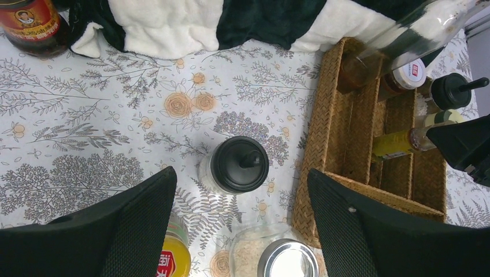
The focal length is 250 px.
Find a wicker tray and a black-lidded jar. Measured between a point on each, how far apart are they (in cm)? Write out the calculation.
Wicker tray: pixel (404, 181), depth: about 41.4 cm
Black-lidded jar: pixel (233, 167), depth: about 25.9 cm
Difference across the image: about 28.1 cm
Depth difference = 41.4 - 25.9 = 15.5 cm
Total distance = sqrt(difference across the image^2 + depth difference^2) = sqrt(28.1^2 + 15.5^2) = 32.1 cm
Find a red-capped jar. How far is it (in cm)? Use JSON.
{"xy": [36, 29], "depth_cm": 27.1}
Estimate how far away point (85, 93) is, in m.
0.329
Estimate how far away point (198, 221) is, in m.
0.343
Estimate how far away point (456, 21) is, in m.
0.290
